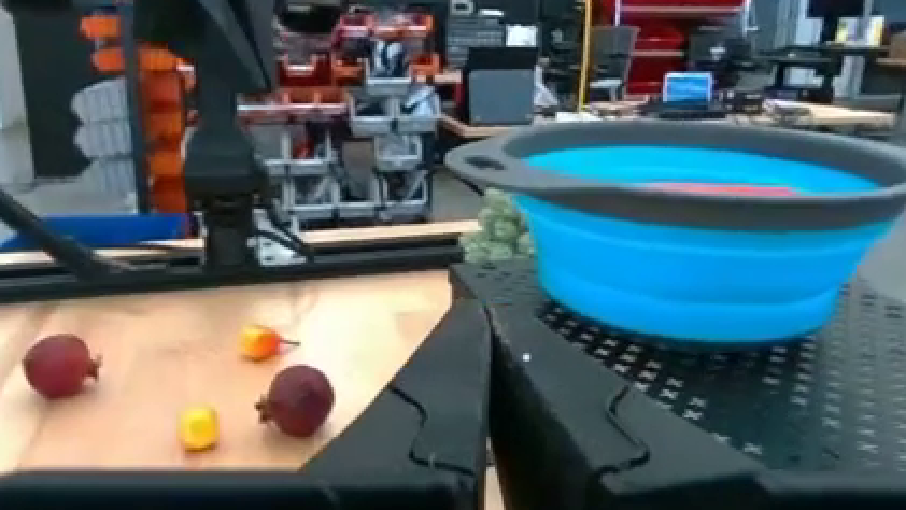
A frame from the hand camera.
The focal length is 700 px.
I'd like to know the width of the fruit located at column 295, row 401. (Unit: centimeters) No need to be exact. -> approx. 5 centimeters
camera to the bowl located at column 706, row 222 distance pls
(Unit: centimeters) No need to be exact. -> approx. 26 centimeters
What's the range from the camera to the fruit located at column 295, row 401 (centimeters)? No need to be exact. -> approx. 48 centimeters
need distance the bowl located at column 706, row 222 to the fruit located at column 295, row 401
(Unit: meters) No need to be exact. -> approx. 0.32 meters
